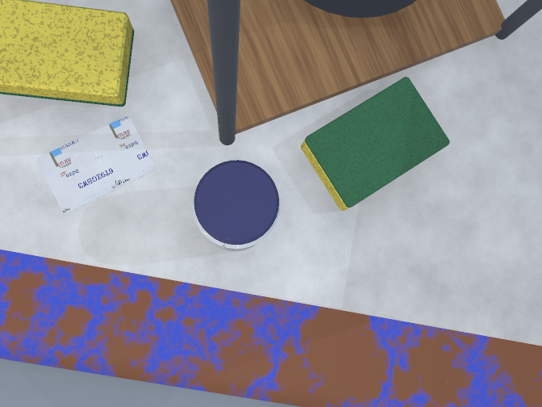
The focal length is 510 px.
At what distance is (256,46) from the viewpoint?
457 mm

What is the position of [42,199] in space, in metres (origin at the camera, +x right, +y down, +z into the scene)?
(-0.193, -0.004, 0.441)

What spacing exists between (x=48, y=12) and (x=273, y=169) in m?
0.23

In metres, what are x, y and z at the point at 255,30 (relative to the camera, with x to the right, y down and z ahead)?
(-0.014, -0.155, 0.459)

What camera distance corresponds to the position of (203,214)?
0.33 metres

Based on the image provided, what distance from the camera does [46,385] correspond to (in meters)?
0.98

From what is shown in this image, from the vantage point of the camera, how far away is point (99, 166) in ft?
1.47

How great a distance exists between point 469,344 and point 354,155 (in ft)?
3.08

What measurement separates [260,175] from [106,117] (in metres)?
0.19

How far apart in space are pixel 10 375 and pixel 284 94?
34.03 inches

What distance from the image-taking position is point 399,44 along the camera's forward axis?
0.47 metres

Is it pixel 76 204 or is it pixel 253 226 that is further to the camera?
pixel 76 204

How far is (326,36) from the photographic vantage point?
0.46 metres

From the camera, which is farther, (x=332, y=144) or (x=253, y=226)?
(x=332, y=144)

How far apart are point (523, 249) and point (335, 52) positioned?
9.94 inches

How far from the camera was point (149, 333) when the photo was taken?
1.15m

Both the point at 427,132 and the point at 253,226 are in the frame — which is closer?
the point at 253,226

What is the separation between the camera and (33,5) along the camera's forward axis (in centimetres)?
42.7

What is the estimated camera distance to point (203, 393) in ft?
3.67

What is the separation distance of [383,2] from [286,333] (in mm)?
860

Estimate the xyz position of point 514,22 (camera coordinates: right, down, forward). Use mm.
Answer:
(222, -165, 459)
